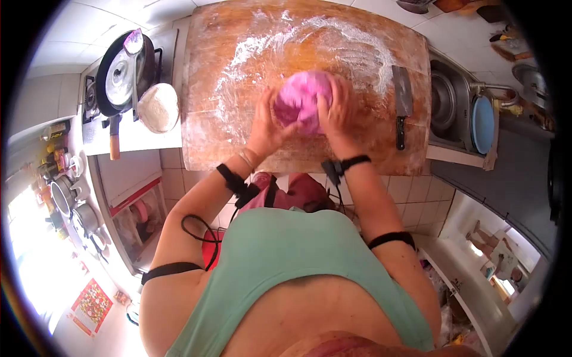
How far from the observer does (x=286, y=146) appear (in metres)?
0.524

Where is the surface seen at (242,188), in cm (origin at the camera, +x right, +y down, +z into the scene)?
(-9.7, 2.0, 41.6)

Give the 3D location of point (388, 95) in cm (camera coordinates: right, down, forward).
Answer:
(33.4, -26.9, 47.1)

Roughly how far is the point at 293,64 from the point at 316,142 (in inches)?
9.51

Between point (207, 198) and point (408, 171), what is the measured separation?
655 millimetres

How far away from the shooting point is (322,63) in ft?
1.448

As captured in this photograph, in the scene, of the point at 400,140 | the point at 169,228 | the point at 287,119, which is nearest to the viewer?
the point at 169,228

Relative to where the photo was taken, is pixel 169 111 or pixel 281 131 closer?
pixel 281 131

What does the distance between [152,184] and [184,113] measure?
3.959 feet

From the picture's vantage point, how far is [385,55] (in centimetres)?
42.3

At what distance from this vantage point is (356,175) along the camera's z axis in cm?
40.6

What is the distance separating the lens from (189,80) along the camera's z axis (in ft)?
1.467

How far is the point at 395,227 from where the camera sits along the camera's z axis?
301 mm

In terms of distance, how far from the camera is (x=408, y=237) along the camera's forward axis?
0.274 metres

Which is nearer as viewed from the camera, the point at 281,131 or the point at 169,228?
the point at 169,228

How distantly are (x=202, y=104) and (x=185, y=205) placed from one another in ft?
1.077

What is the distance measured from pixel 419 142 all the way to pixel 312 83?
463 mm

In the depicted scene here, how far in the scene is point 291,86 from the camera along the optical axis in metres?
0.388

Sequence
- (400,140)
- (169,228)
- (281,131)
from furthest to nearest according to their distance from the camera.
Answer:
(400,140) > (281,131) > (169,228)

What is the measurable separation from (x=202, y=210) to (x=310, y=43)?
0.523m

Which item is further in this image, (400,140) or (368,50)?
(400,140)

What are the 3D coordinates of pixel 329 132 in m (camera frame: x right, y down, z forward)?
(0.113, -0.118, 0.440)

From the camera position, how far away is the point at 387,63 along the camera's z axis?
43.3cm
